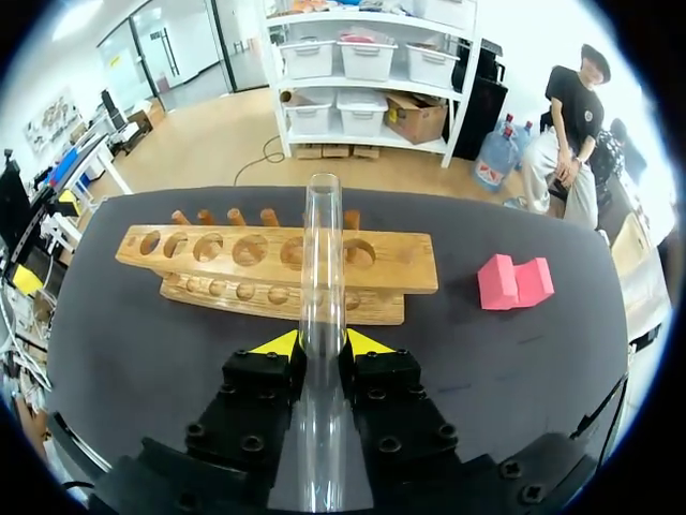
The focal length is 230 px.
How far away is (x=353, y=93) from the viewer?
1.238 m

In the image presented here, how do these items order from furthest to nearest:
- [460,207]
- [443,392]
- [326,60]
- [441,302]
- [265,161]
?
[265,161], [326,60], [460,207], [441,302], [443,392]

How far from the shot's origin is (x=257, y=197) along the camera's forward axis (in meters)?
0.266

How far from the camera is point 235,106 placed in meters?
2.228

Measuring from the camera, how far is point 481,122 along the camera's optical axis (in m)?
1.138

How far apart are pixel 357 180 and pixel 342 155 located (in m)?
0.254

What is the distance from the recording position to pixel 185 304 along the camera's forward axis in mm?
195

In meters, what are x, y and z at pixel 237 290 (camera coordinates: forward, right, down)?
(0.187, -0.081, 0.036)

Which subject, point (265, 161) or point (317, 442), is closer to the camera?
point (317, 442)

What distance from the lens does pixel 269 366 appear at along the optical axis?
7.3 cm

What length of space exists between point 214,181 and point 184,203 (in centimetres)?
145.7

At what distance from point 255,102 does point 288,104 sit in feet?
5.009

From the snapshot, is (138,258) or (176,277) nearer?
(138,258)

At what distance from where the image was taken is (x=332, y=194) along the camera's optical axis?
120 millimetres

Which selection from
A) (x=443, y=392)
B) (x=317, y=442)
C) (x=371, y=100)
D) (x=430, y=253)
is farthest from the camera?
(x=371, y=100)

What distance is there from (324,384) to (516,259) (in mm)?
260

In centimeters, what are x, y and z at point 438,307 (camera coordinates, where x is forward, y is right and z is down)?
(18.6, 10.1, 5.3)

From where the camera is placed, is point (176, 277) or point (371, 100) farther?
point (371, 100)

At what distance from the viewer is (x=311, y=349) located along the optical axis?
9.4 centimetres

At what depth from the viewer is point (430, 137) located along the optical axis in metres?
1.289

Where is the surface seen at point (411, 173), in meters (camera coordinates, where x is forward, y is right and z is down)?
(1.382, 0.546, -0.508)

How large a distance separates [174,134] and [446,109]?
2.912m

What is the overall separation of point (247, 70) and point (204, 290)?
3517 millimetres
